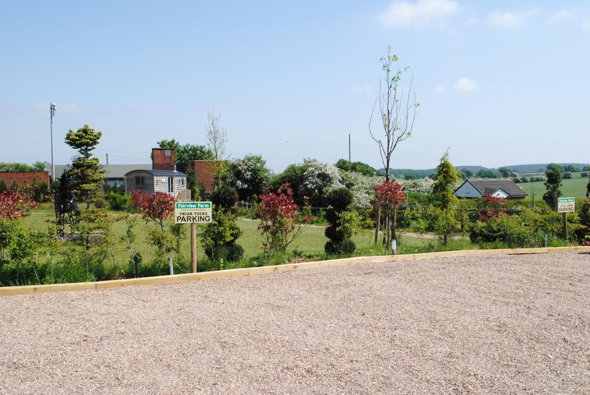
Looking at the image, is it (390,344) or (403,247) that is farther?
(403,247)

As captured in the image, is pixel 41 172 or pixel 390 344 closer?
pixel 390 344

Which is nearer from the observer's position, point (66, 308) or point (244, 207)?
point (66, 308)

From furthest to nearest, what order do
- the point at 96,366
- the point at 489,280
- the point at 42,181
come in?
the point at 42,181 → the point at 489,280 → the point at 96,366

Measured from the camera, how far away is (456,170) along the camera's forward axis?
45.4 feet

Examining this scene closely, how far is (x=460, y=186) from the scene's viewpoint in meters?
38.7

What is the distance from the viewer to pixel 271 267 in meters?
8.90

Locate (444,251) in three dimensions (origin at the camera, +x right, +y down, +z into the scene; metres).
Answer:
(3.74, 1.34, 11.27)

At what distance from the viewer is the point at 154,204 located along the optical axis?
9.75m

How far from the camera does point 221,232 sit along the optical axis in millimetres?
9278

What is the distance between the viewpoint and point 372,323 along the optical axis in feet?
18.9

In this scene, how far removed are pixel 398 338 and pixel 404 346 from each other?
239 mm

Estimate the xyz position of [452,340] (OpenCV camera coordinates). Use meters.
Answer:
(1.81, 1.65, 5.21)

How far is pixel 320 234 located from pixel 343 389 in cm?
1337

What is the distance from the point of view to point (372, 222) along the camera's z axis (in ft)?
41.2

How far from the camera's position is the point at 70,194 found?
11.6 metres

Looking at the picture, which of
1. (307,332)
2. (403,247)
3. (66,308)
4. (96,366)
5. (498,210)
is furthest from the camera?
(498,210)

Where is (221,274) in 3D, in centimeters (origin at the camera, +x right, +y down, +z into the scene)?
(-138, 145, 849)

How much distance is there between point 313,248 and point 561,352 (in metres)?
8.29

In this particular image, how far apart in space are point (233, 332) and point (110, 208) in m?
26.0

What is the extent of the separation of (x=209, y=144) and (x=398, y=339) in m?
28.7

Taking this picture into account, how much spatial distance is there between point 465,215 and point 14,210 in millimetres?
10966

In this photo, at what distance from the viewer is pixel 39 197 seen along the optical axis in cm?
3076
